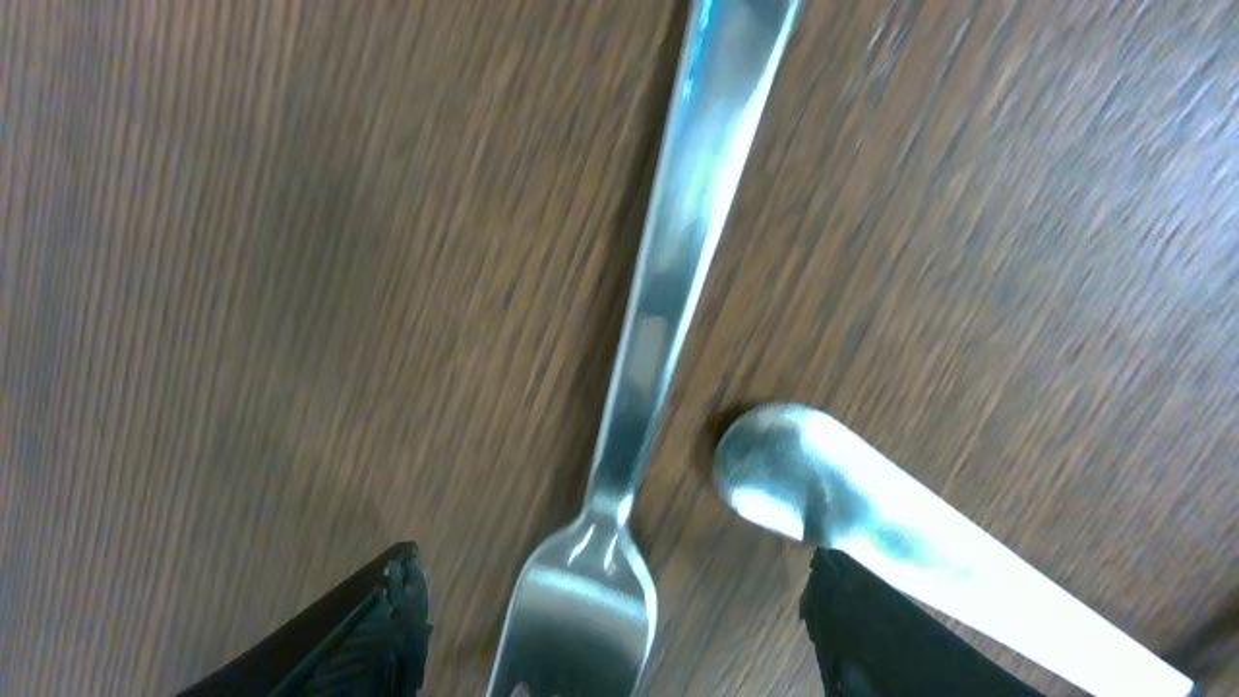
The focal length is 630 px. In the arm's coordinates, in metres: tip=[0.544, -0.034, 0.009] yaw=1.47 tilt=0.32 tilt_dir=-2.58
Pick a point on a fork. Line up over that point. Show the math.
Fork: pixel (583, 608)
Spot straight below the gripper: (626, 541)
Error right in the image ~ -0.007 m
Error up in the image ~ -0.013 m
Image right, in the arm's axes = (cos(yaw), sin(yaw)) = (cos(1.47), sin(1.47)) = (0.101, 0.995)
Image up, in the arm's axes = (-sin(yaw), cos(yaw)) = (-0.995, 0.101)
Move = error right * image right + error up * image up = -0.007 * (0.101, 0.995) + (-0.013) * (-0.995, 0.101) = (0.012, -0.008) m
Target = tip + move = (0.544, -0.034) + (0.012, -0.008) = (0.556, -0.042) m
Distance to move = sqrt(0.012**2 + (-0.008)**2) = 0.014 m
Already lined up (within 0.02 m)? 0.014 < 0.02, so yes
